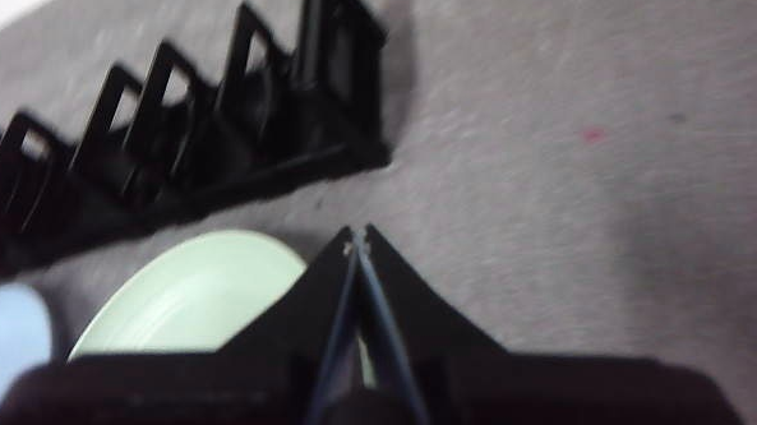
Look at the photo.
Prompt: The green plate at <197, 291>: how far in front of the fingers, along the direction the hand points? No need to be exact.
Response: It's 7 in.

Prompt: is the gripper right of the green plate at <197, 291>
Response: yep

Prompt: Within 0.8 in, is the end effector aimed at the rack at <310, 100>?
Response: nope

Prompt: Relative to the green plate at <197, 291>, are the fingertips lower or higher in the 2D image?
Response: In the 2D image, the fingertips appear higher than the green plate at <197, 291>.

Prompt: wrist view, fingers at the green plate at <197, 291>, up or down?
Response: Go down to aim at the green plate at <197, 291>.

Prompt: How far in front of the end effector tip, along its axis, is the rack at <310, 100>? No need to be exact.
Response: 7 in or so.

